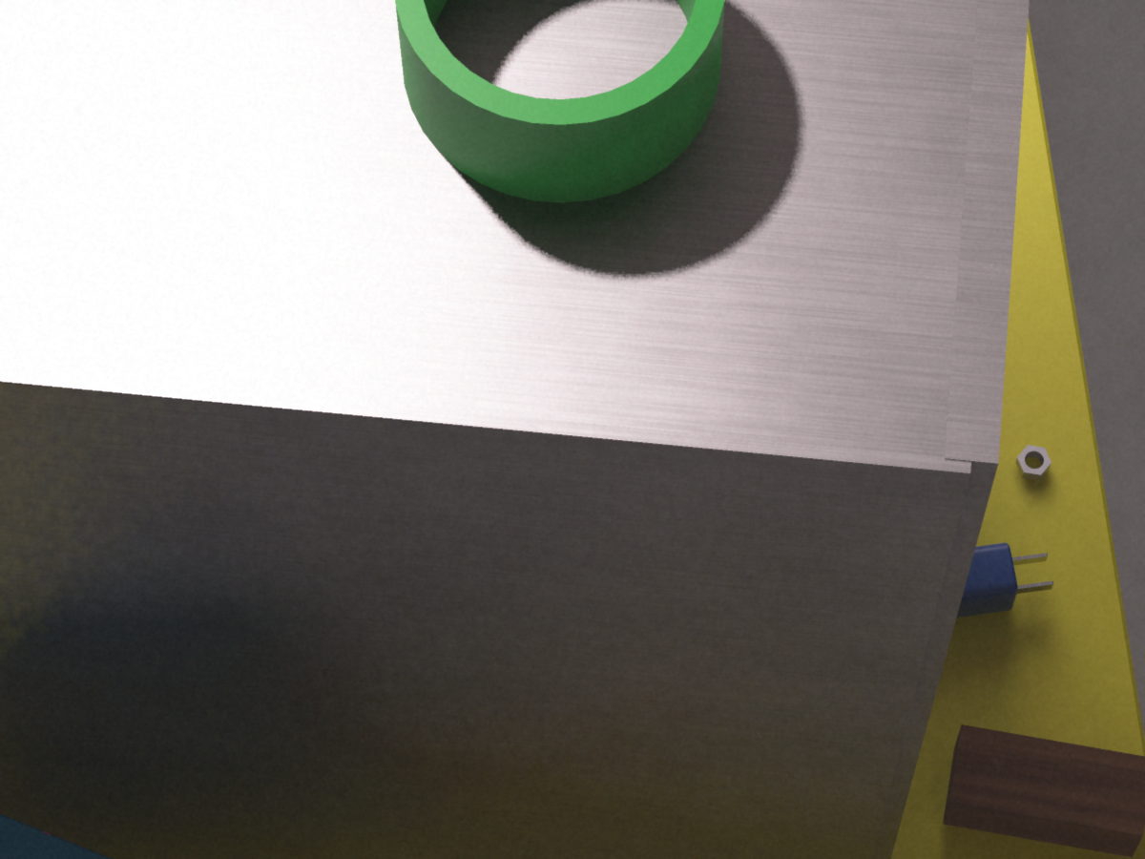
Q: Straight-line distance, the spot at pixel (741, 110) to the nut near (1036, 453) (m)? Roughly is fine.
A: 0.57
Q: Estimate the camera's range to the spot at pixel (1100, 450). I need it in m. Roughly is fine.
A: 2.31
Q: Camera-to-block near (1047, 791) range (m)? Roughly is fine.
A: 1.49
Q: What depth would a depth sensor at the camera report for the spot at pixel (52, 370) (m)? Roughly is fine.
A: 1.01
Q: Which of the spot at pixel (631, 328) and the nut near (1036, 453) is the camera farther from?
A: nut near (1036, 453)
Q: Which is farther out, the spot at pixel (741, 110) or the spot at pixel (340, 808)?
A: spot at pixel (340, 808)
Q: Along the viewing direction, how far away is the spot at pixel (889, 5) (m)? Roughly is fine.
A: 1.05
